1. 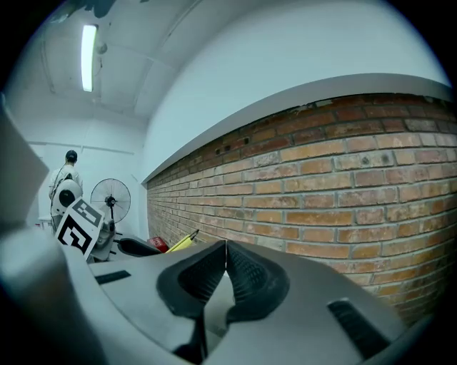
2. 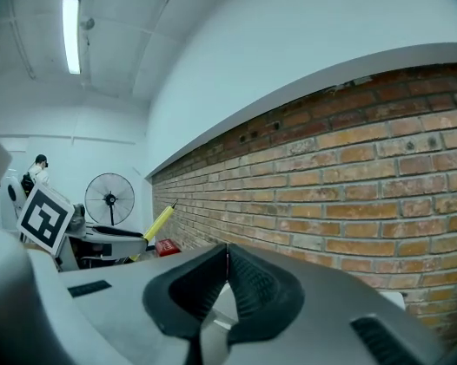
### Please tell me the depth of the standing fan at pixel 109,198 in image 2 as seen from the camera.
around 151.8 centimetres

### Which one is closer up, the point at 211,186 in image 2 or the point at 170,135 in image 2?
the point at 211,186 in image 2

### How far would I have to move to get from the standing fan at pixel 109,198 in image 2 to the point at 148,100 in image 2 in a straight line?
around 210.7 centimetres

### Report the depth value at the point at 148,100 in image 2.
around 225.4 centimetres

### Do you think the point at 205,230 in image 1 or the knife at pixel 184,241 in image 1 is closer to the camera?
the knife at pixel 184,241 in image 1

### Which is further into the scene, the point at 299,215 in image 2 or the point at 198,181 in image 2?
the point at 198,181 in image 2

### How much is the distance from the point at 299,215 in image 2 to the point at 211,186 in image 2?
around 54.3 centimetres

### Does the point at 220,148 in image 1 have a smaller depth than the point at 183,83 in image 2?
yes

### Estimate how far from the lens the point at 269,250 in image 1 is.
around 8.3 centimetres

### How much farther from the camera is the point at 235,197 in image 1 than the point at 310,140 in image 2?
10.9 centimetres

